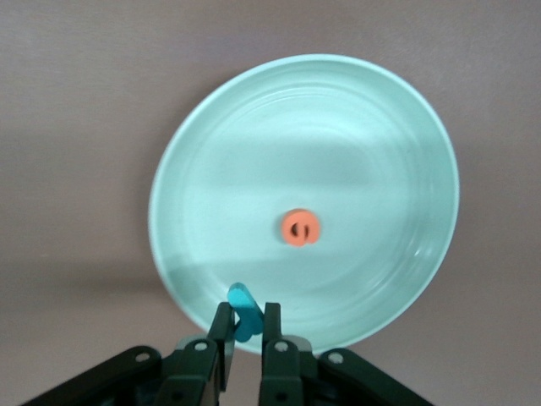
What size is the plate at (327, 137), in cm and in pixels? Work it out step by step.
Actual size ≈ 19.5 cm
Edge pixels: (157, 168), (453, 229)
Size in the image = sqrt((453 - 157)^2 + (229 - 168)^2) = 302 px
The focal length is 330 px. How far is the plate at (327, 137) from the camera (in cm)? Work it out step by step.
Depth = focal length * actual size / size in the image = 330 * 19.5 / 302 = 21.3 cm
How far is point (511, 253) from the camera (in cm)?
26.9
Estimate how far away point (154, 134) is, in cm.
19.7
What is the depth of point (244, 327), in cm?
15.2
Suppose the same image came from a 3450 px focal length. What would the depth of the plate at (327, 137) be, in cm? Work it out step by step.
Depth = focal length * actual size / size in the image = 3450 * 19.5 / 302 = 222.8 cm
